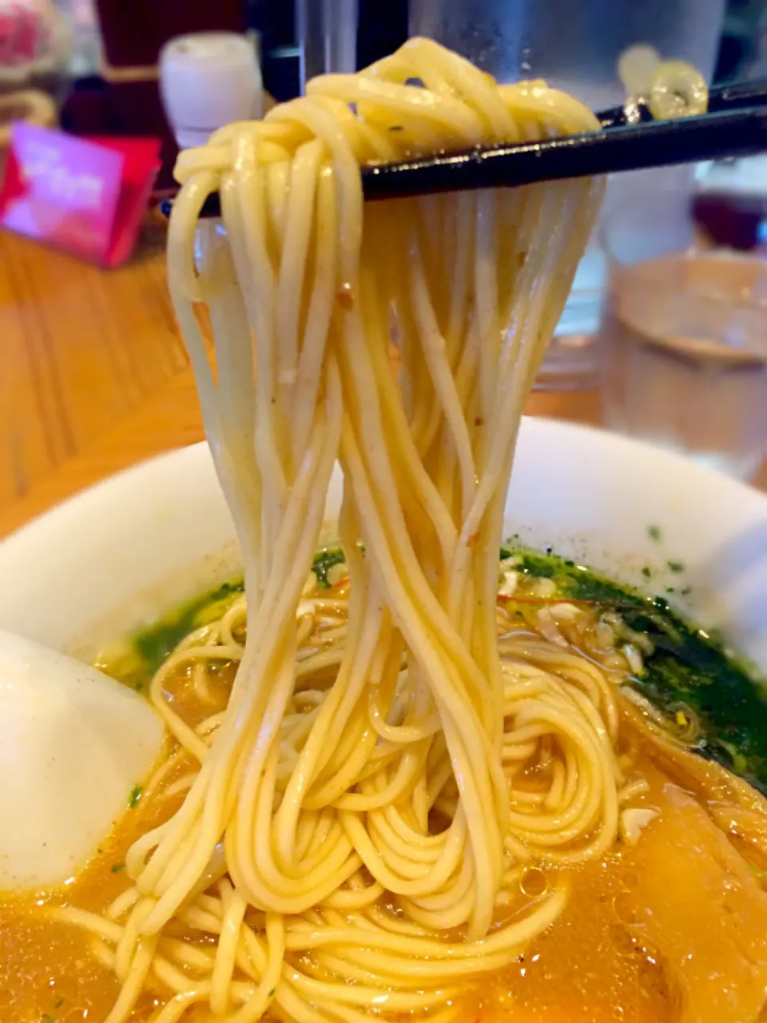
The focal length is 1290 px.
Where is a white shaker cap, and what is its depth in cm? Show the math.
Location: (208, 83)
Edge pixels: (178, 143), (236, 33)
Size in pixels = sqrt((236 - 178)^2 + (143 - 33)^2) = 124 px
Actual size: about 5.8 cm
Distance from the camera = focal length * actual size / size in pixels = 1290 * 5.8 / 124 = 60.3 cm
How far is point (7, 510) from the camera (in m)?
0.49
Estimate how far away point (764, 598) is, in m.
0.42
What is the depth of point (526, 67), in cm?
49.9
